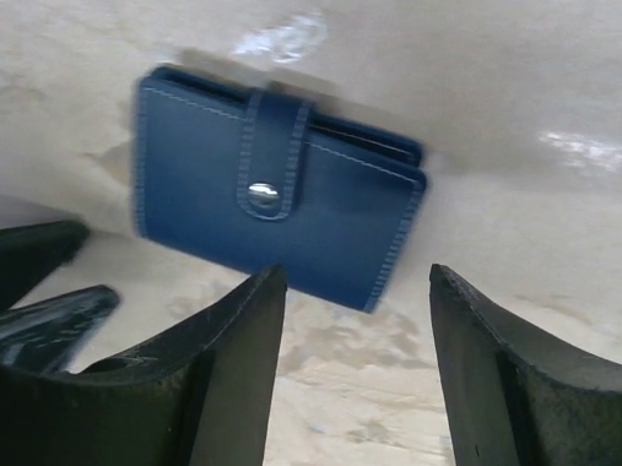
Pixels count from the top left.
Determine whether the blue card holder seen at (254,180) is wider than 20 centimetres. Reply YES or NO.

NO.

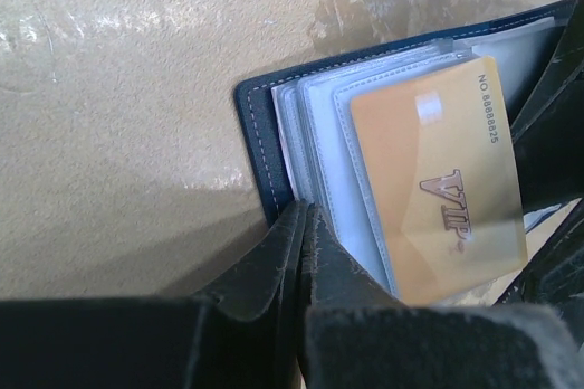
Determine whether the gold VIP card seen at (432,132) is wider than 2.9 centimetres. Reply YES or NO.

YES.

